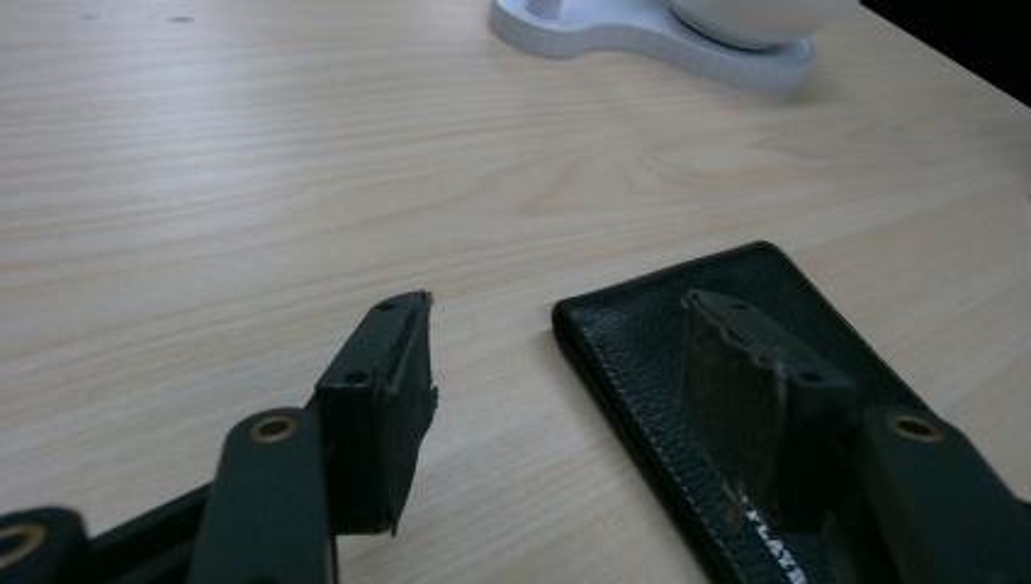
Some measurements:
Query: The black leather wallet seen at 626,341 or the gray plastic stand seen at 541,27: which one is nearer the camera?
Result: the black leather wallet
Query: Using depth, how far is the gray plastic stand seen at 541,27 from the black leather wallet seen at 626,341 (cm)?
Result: about 19.5 centimetres
